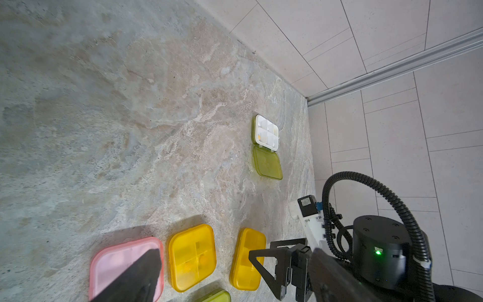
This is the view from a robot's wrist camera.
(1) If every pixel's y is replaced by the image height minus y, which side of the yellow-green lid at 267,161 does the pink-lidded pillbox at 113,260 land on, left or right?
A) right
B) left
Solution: B
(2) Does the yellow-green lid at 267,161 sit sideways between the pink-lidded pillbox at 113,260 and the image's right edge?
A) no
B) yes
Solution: B
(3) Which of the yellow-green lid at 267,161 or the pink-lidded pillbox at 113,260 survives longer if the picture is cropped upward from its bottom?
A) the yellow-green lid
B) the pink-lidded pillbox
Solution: A
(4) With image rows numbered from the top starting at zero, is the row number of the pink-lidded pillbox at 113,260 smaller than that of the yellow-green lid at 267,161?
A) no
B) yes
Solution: A
